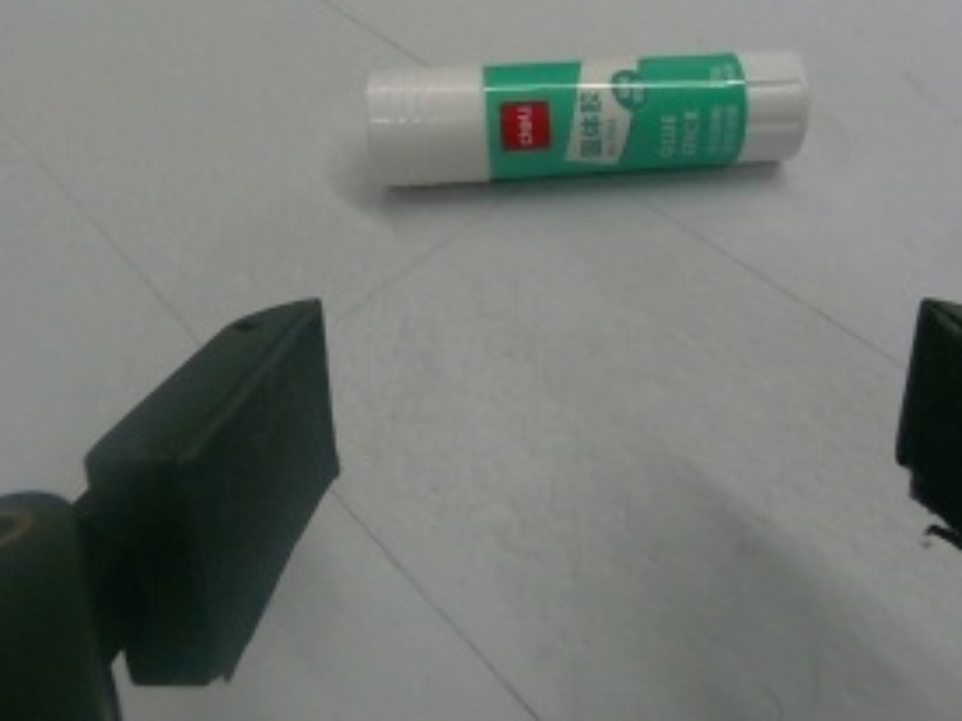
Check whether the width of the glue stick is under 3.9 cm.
Yes.
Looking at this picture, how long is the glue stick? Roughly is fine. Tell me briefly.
close to 9 cm
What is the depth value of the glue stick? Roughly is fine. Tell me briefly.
Roughly 16 cm.
